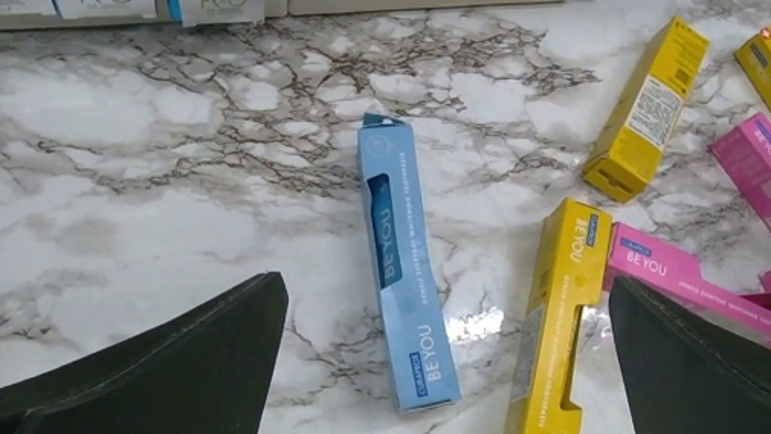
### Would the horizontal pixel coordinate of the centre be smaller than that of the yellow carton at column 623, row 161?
yes

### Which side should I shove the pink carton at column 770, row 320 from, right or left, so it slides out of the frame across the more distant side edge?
right

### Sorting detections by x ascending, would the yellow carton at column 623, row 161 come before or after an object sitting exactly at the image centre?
after

